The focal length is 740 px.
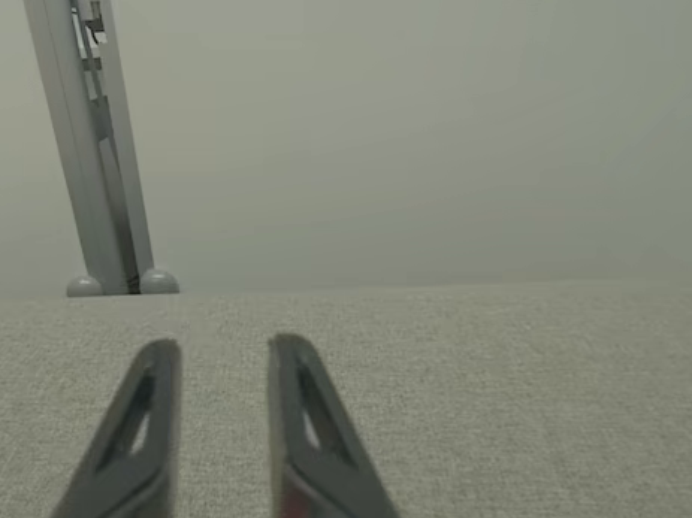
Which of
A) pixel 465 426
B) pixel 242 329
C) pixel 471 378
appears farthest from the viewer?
pixel 242 329

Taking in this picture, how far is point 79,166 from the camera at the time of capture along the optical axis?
2.195 feet

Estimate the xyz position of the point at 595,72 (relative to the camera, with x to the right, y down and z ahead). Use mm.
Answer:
(193, -147, 634)

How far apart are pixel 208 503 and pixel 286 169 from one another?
0.452 m

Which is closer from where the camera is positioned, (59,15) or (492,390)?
(492,390)

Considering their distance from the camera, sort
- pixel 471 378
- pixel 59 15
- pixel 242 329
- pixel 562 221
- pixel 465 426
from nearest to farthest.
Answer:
1. pixel 465 426
2. pixel 471 378
3. pixel 242 329
4. pixel 59 15
5. pixel 562 221

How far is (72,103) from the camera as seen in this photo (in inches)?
25.26

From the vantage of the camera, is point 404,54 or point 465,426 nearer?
point 465,426

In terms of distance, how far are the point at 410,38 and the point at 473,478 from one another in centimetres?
43.4

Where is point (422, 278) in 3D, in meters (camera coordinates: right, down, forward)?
(0.068, 0.019, 0.720)

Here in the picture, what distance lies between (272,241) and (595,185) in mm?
284

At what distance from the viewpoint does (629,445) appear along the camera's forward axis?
0.295 m

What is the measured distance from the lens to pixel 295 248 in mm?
711

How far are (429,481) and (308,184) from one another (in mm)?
441

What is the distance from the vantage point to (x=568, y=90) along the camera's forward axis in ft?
2.103

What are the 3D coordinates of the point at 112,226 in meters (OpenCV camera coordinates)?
(-0.229, -0.033, 0.701)

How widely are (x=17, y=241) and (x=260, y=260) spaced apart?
244 mm

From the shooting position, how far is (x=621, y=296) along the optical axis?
1.369ft

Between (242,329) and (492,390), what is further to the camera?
(242,329)

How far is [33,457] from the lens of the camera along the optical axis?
0.914ft

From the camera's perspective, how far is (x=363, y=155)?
0.667 metres

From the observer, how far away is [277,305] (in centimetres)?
40.9

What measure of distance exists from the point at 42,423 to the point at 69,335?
0.086 meters
